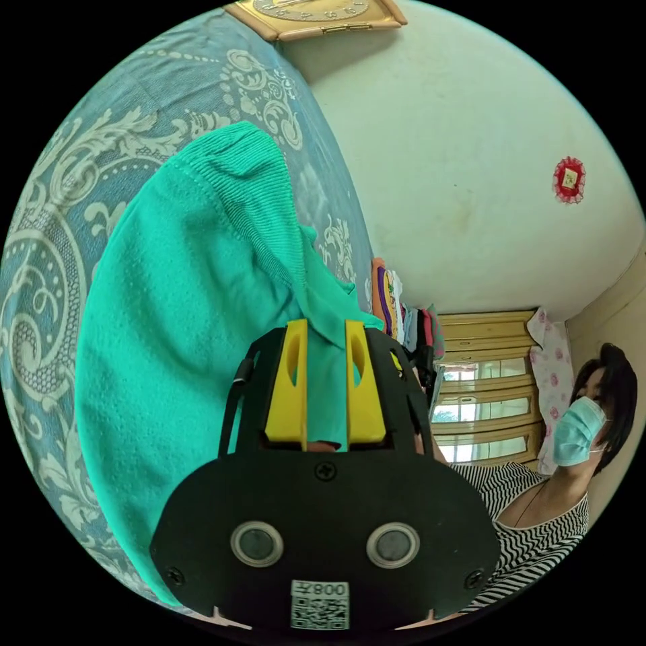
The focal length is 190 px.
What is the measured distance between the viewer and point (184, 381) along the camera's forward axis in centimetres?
9.2

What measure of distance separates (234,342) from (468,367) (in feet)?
7.559

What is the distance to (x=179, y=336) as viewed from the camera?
0.299ft

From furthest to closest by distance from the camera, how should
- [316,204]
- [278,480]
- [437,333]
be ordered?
[437,333], [316,204], [278,480]

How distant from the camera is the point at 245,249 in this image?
15.0cm

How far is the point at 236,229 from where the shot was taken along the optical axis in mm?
140

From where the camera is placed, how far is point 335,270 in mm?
473

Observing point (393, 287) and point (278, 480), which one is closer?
point (278, 480)

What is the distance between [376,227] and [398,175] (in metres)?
0.355

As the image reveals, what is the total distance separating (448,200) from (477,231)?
0.334 meters

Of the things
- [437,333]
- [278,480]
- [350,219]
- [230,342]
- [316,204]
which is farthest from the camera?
[437,333]

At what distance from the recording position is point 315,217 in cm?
36.8

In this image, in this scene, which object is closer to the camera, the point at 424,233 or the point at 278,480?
the point at 278,480

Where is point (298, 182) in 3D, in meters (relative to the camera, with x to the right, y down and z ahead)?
(-0.052, -0.275, 0.296)

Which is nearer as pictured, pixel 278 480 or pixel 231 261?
pixel 278 480

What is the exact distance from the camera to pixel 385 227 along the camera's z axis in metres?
0.977

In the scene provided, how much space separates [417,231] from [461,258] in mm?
461

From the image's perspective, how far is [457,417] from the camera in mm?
1599

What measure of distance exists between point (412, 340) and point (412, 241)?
79.3 cm

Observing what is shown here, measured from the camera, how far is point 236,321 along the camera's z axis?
143 mm

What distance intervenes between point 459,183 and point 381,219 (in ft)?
1.551

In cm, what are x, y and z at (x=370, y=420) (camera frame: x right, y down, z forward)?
(1.7, 3.6, 6.6)

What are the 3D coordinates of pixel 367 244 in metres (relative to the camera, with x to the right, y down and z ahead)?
(0.232, -0.454, 0.969)
